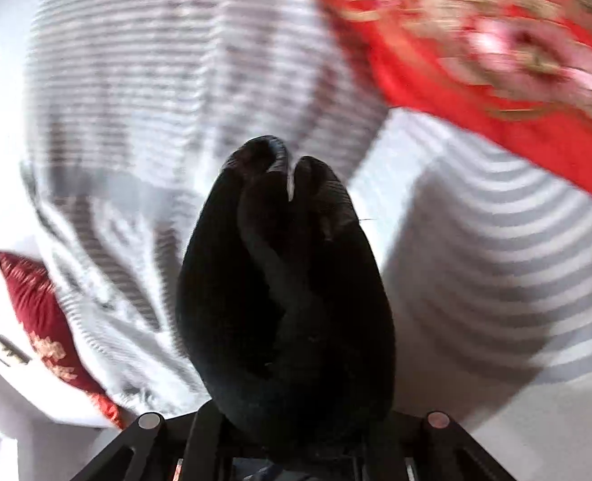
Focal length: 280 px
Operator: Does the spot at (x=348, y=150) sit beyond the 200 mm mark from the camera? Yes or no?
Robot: Yes
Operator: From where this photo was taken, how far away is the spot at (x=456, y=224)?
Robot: 18.6 cm.
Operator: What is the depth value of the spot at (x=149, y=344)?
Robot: About 56.3 cm from the camera.
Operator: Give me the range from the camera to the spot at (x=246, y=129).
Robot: 26.0 cm, roughly.
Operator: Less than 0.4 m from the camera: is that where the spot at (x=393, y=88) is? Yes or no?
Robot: Yes
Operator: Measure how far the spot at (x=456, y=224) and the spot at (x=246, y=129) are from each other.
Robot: Best guess: 20.8 cm.
